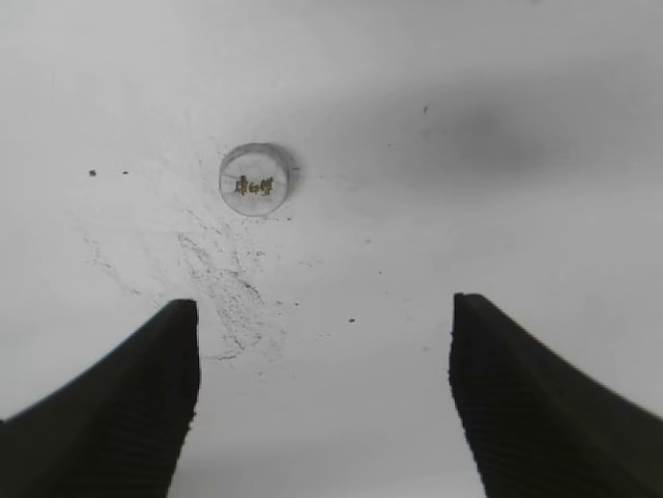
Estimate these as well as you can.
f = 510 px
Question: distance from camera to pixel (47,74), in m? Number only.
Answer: 0.198

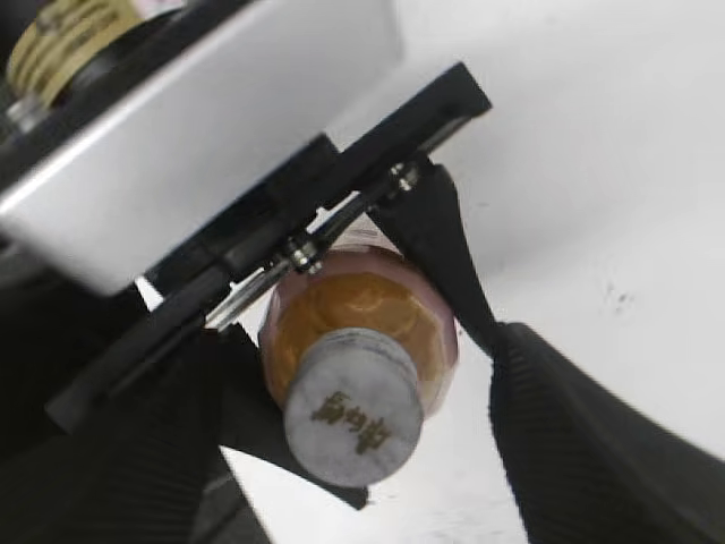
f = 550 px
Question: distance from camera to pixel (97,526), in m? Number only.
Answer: 0.064

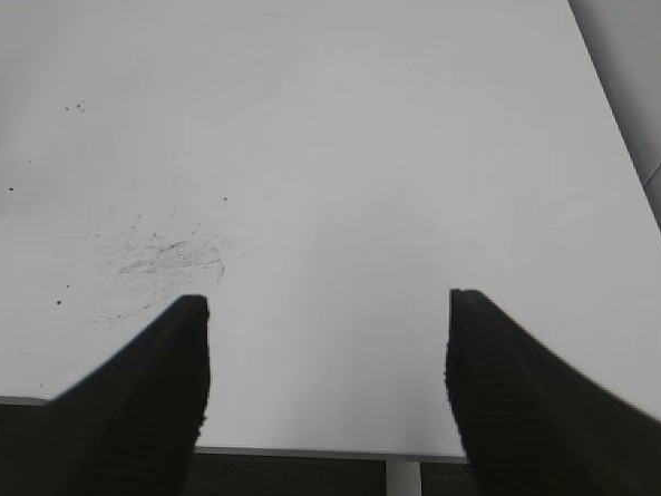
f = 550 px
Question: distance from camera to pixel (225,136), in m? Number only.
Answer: 0.474

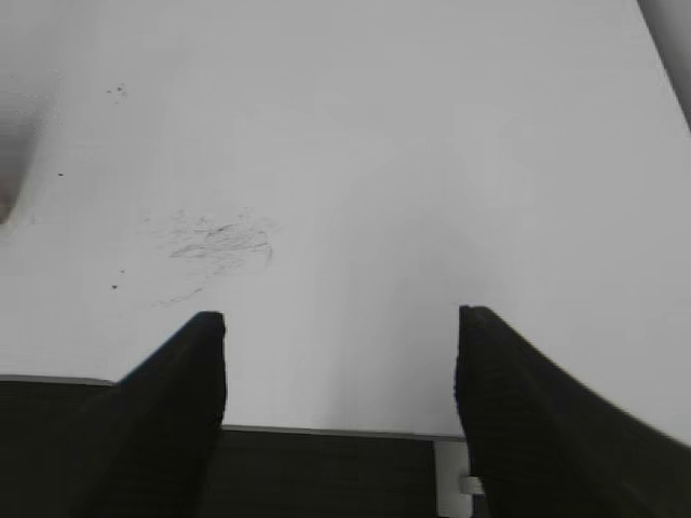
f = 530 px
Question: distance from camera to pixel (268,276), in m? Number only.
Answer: 0.378

